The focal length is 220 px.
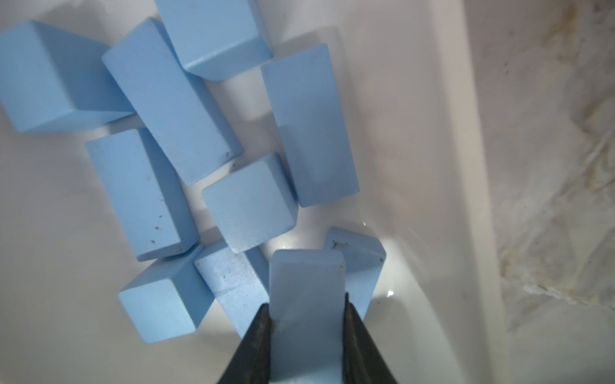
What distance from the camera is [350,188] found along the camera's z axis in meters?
0.10

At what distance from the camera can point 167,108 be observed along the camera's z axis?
96mm

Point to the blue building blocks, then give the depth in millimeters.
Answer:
(165, 103), 95 millimeters

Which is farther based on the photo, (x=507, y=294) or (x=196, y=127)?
(x=507, y=294)

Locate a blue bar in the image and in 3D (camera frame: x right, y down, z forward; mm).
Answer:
[307,276], at (0, 29, 84)

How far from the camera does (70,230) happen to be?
105 millimetres

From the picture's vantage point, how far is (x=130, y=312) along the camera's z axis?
0.11 metres

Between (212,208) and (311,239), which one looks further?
(311,239)

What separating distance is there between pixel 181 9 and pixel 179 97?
0.101 feet

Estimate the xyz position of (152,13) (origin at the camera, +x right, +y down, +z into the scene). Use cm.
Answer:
(-7.1, -7.7, 10.1)

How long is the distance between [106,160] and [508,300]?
0.749ft

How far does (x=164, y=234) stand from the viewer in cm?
11.3

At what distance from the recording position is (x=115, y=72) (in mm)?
93

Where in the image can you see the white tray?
(425, 162)

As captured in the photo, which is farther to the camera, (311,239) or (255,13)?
(311,239)

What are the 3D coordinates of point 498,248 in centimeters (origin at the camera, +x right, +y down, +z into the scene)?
(10.7, 3.0, 12.6)

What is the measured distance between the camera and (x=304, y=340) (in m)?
0.09

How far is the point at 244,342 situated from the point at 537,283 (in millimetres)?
164

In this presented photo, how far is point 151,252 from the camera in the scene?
0.380ft
